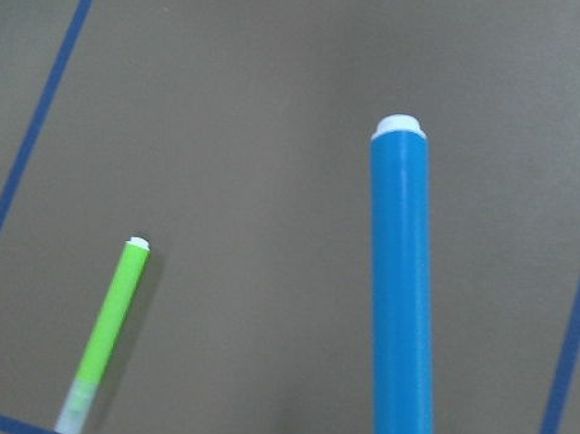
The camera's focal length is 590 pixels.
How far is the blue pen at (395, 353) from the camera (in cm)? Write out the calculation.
Physical size ≈ 1.4 cm
Opposite edges: (375, 354), (430, 353)
Size in pixels = √((430 − 375)² + (354 − 353)²) = 55 px
Distance = focal length × physical size / size in pixels = 590 × 1.4 / 55 = 15.0 cm
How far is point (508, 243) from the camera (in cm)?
37.2
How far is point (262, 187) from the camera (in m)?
0.398
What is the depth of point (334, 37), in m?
0.413
